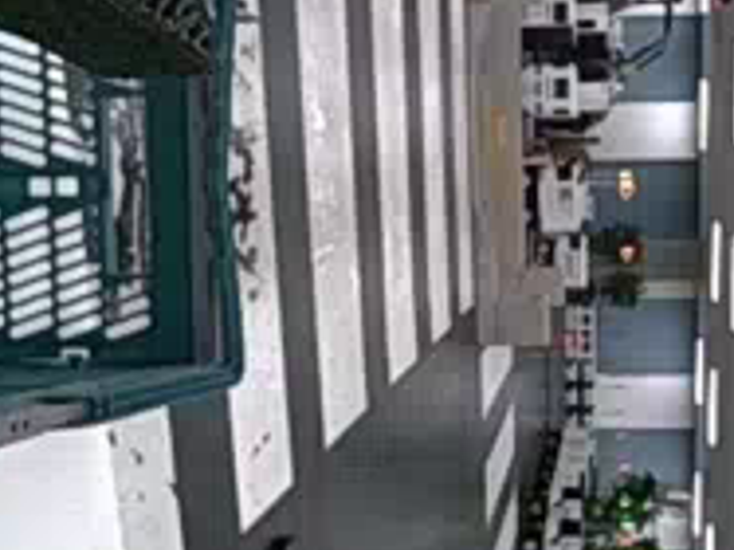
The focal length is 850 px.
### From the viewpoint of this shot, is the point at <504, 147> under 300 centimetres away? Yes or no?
no

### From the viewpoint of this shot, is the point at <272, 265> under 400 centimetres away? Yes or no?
yes

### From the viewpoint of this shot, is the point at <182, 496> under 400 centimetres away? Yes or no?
yes

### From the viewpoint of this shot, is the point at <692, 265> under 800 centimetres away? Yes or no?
no

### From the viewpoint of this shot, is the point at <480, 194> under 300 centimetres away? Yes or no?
no

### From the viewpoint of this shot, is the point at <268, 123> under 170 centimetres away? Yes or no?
no

